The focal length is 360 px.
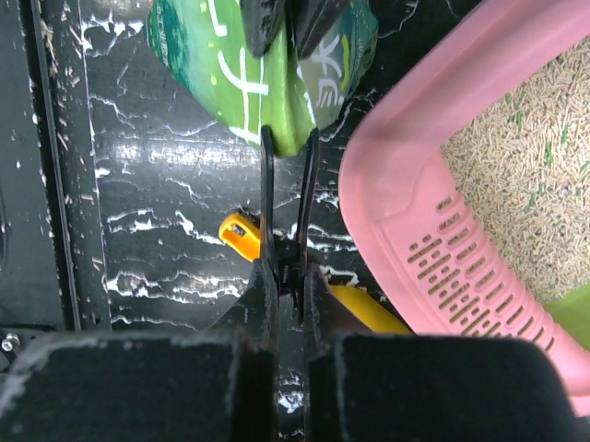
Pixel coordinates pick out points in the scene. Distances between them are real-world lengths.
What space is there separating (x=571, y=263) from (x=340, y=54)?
0.29m

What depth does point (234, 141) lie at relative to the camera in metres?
0.30

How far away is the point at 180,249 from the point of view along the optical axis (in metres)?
0.32

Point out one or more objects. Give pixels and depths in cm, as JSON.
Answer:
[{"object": "yellow-orange scoop", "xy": [241, 235], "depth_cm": 29.3}, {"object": "black clip", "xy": [266, 29], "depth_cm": 10.2}, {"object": "litter", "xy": [526, 138], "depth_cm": 27.5}]

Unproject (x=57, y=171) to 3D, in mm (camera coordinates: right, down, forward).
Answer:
(-216, -47, 320)

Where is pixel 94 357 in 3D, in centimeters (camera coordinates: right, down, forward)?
(-1.9, 1.2, 3.3)

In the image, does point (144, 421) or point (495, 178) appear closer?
point (144, 421)

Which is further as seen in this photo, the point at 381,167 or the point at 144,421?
the point at 381,167

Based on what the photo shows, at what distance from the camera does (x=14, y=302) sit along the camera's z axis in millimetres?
337

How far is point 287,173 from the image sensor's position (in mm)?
304

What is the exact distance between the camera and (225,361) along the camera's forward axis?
43mm

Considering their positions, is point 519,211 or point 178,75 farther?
point 519,211

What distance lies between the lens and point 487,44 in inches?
7.31

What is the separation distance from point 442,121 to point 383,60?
11.7 cm

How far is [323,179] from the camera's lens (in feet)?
1.00

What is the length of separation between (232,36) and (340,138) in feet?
0.59

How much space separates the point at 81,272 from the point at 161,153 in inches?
5.94

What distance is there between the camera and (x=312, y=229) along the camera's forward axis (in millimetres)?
317
